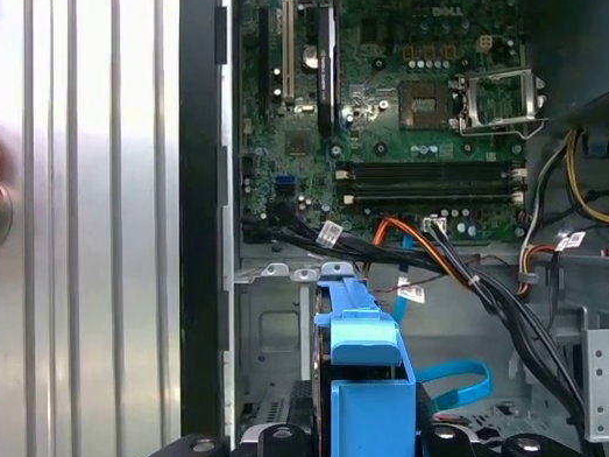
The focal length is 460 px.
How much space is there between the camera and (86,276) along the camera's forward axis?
0.422 metres

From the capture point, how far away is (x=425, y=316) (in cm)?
40.7

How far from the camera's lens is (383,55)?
397 mm

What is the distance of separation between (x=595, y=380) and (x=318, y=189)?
24.1 centimetres

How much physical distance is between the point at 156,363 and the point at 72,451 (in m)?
0.109

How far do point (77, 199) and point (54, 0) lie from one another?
187 millimetres

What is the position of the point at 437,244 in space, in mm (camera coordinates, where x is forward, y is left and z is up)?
(349, -101, -12)

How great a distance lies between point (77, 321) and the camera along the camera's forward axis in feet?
1.381

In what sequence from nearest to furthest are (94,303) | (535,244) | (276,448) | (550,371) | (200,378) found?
(276,448) < (200,378) < (550,371) < (535,244) < (94,303)

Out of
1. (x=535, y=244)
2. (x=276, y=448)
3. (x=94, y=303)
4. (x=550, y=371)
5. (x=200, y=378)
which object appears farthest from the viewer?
(x=94, y=303)

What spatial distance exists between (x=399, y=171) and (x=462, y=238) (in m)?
0.078

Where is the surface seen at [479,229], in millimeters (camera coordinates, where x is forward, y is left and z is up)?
(388, -150, 0)

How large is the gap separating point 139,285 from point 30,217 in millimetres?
116

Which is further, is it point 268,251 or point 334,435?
point 268,251

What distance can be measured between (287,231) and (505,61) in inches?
9.58

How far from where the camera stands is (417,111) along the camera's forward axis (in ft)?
1.291

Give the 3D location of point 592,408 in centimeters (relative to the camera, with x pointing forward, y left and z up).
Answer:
(24.1, -15.5, -9.7)

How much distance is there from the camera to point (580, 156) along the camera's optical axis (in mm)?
396

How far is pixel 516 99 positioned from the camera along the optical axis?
0.389 m

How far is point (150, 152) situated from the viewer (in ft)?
1.388

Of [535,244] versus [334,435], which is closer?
[334,435]

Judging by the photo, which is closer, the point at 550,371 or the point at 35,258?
the point at 550,371

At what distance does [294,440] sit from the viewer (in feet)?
0.365
